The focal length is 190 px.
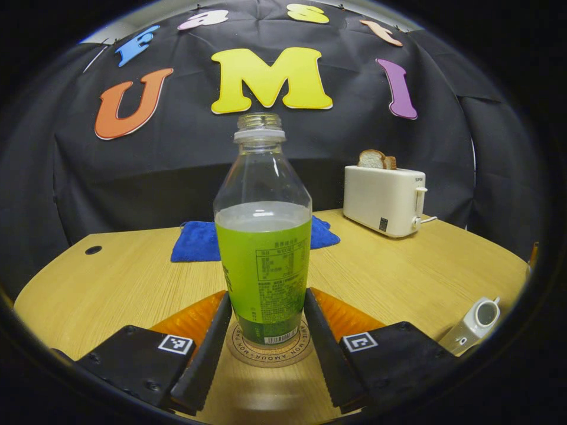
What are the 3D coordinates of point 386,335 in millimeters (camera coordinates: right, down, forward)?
(54, 69, 64)

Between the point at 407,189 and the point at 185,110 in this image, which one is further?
the point at 185,110

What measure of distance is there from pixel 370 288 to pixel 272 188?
208mm

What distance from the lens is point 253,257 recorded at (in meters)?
0.093

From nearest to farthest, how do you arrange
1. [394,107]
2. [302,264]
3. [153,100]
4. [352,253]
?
[302,264] → [352,253] → [153,100] → [394,107]

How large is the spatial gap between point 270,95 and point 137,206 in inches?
20.10

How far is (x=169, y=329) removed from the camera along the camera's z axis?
0.241ft

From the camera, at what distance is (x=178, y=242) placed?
0.343 metres

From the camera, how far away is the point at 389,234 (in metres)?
0.350

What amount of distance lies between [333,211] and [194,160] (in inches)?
16.46

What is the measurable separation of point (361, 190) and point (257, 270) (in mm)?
383

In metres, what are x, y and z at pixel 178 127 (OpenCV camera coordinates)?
(-0.269, -0.259, 0.394)

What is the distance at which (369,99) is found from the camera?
469mm

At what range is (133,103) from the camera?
33.9cm

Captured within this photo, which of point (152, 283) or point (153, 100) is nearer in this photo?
point (152, 283)

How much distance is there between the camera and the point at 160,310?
162 mm

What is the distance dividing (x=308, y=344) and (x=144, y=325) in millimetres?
177

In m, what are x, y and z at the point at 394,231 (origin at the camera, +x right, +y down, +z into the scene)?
(0.230, 0.041, 0.339)

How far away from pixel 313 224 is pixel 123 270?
395 millimetres

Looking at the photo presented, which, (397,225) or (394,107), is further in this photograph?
(394,107)

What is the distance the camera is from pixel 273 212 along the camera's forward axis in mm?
94

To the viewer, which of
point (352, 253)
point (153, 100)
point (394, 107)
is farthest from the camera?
point (394, 107)

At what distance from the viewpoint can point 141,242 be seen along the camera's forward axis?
34.5cm
